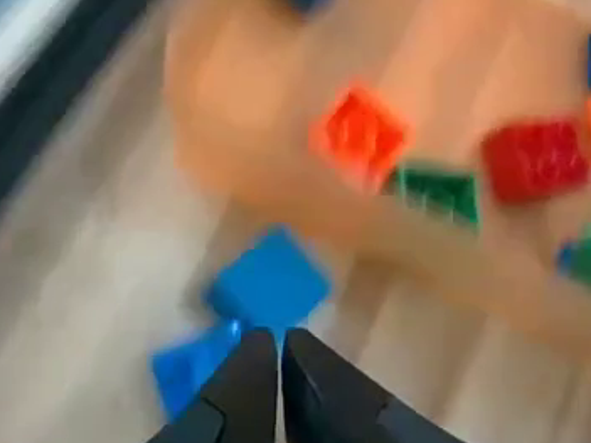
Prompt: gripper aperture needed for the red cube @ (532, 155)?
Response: 40 millimetres.

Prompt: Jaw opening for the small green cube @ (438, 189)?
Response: 16 millimetres.

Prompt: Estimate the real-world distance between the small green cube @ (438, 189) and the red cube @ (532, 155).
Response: 46 millimetres.

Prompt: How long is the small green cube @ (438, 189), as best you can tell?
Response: 36 millimetres.

